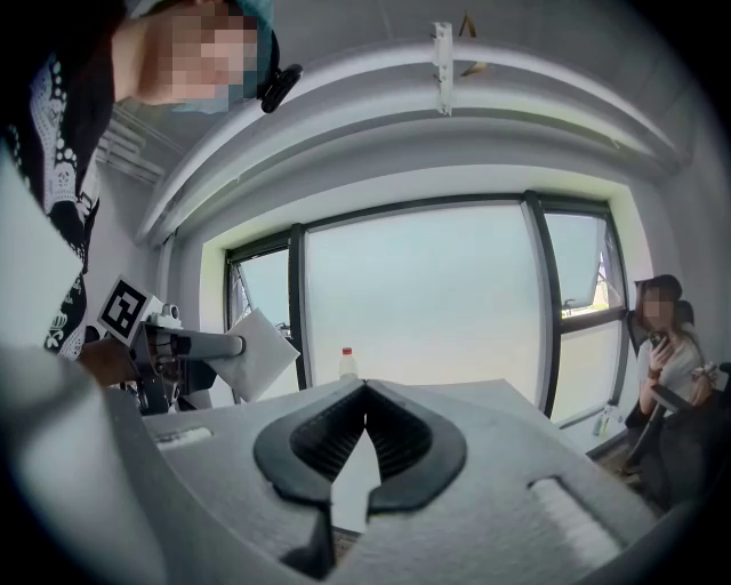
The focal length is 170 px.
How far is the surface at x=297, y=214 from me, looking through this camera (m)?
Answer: 1.063 m
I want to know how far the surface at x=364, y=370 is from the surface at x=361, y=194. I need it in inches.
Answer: 43.6 in
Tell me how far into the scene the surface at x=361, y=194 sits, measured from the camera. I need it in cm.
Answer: 92.6 cm
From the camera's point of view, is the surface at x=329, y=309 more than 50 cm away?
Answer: yes
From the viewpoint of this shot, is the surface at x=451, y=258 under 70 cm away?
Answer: no
